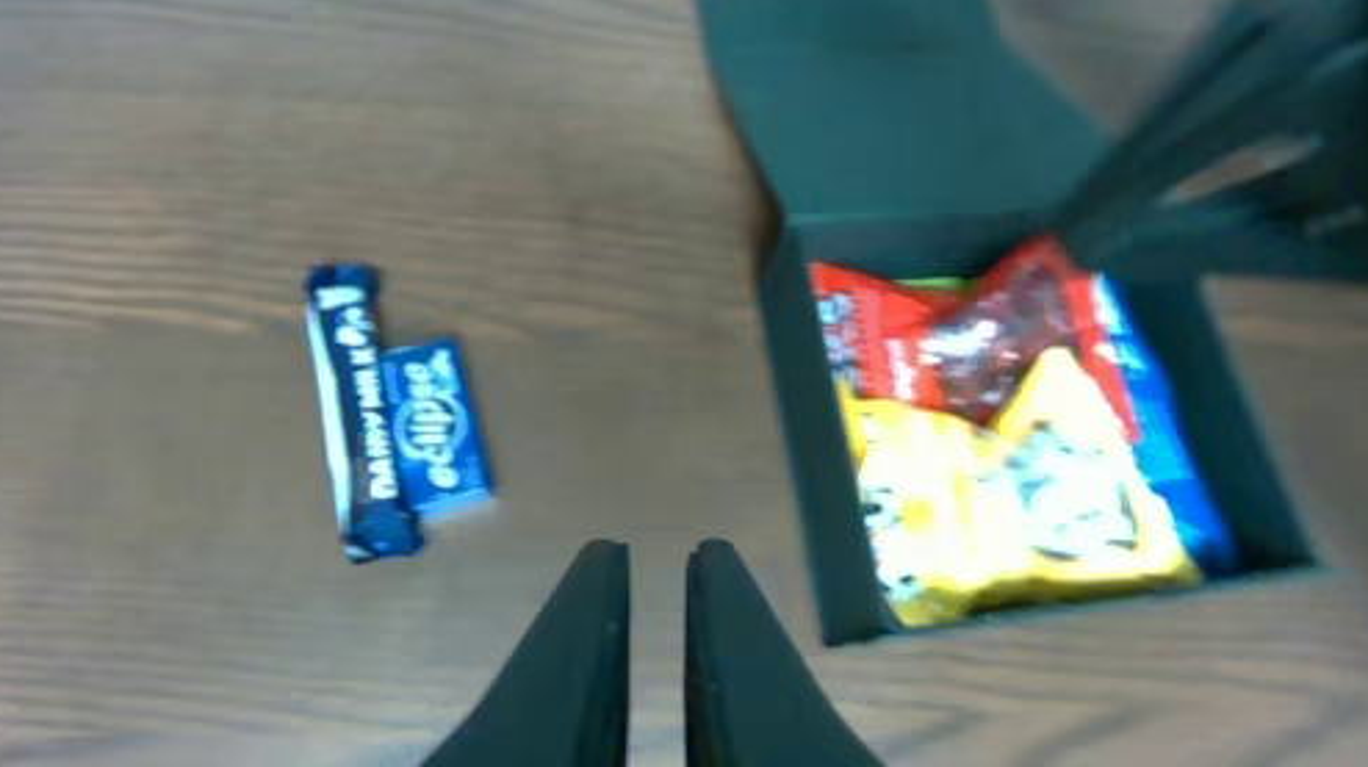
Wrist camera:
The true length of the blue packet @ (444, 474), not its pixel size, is 3 inches.
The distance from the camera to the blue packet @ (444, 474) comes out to 16 inches.
